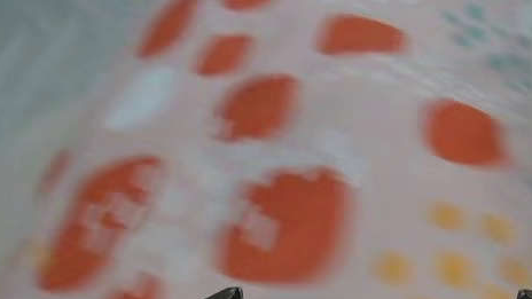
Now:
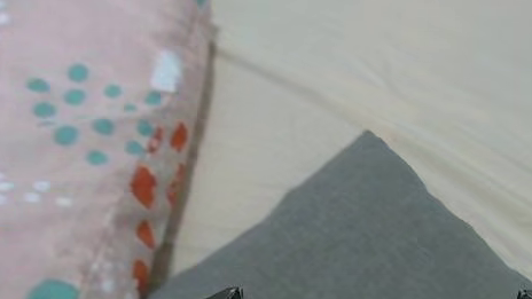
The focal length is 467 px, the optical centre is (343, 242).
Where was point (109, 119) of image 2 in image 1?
[506, 55]
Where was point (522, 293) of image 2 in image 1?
on the gripper
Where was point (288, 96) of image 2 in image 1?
out of view
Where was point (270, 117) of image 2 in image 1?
out of view
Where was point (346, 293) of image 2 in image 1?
out of view
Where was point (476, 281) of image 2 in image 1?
out of view
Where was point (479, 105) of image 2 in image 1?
out of view
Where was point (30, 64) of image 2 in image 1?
out of view
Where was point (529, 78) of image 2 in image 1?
out of view
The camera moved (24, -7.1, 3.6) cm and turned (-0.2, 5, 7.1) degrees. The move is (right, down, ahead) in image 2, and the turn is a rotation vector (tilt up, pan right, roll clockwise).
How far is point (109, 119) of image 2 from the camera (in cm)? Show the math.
Same point in image 1: (506, 55)
Lens distortion: small
Corrected for the turn = (506, 55) rotated by (0.2, -5, -7.1) degrees = (438, 42)
Disparity in x = 438 - 109 = 329 px
Pixels from centre = 438 - 343 = 95 px
Depth = (focal length * move right - pixels from centre * move ahead) / disparity = (467 * 24 - 95 * 3.6) / 329 = (11208 - 342) / 329 = 10866 / 329 = 33.0 cm
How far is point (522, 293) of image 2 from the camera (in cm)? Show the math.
Same point in image 1: it moves with the camera, so can't triangulate
Depth by eye: about 11.3 cm
